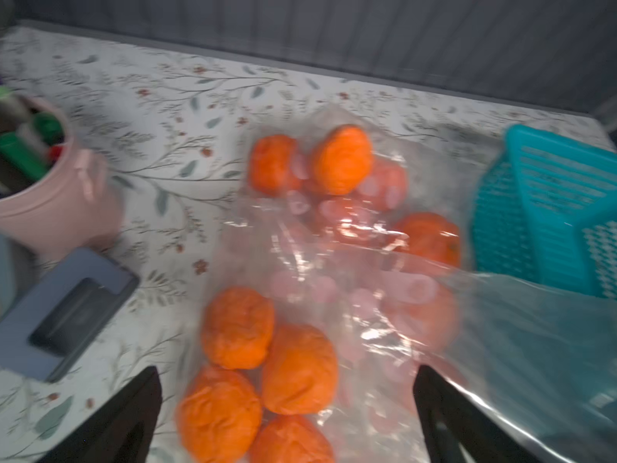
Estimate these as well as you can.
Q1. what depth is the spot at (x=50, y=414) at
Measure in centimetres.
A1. Roughly 20.5 cm.

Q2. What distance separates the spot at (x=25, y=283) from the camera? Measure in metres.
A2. About 0.216 m from the camera.

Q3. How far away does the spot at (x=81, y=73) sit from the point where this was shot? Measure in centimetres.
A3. The camera is 33.2 cm from the spot at (x=81, y=73).

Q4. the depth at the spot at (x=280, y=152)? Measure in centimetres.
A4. 28.9 cm.

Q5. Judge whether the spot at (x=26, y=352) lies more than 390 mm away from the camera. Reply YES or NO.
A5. NO

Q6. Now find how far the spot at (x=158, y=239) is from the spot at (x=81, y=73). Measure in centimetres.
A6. It comes to 26.2 cm.

